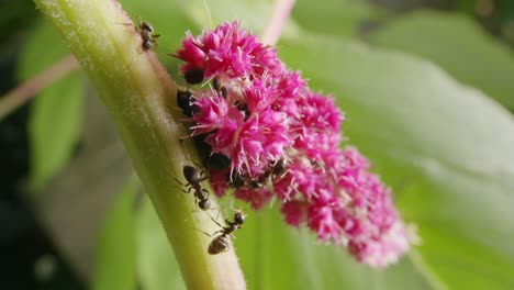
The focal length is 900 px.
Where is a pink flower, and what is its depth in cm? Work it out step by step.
Location: (286, 147)
Edge pixels: (187, 35), (393, 261)
Size in the image = √((393 - 187)² + (261 - 35)²) = 306 px
Actual size ≈ 2.4 cm
Depth = focal length · actual size / size in the image = 900 · 2.4 / 306 = 7.1 cm
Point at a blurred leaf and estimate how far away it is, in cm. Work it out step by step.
Location: (52, 106)
Edge pixels: (47, 22), (52, 176)
Size in the image = √((52 - 47)² + (176 - 22)²) = 154 px
Actual size ≈ 3.5 cm
Depth = focal length · actual size / size in the image = 900 · 3.5 / 154 = 20.5 cm
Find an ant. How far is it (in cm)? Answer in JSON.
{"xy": [224, 234], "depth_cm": 6.6}
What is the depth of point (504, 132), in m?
0.121
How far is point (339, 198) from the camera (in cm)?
8.0
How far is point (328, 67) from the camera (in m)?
0.120
